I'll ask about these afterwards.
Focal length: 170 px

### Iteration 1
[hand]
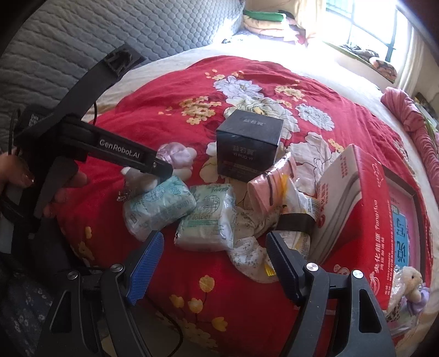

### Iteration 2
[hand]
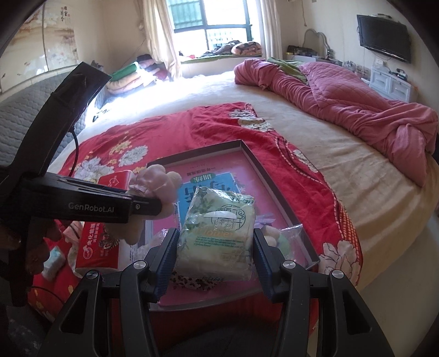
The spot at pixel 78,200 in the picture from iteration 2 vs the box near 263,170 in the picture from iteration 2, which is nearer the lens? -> the spot at pixel 78,200 in the picture from iteration 2
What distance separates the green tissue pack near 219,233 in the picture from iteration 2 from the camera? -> about 10.8 cm
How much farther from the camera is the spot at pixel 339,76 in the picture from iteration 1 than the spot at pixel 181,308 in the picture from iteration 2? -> 49.8 cm
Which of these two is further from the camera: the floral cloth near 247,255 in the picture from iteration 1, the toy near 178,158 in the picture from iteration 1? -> the toy
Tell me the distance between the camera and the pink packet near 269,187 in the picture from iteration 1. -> about 16.8 cm
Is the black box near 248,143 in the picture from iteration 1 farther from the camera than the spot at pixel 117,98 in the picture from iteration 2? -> no
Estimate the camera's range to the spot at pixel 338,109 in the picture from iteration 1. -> about 37.2 cm
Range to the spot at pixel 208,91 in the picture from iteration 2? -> about 93.8 cm
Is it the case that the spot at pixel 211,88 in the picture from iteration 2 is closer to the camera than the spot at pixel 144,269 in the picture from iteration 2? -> no
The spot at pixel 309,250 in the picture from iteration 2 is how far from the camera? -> about 18.3 cm
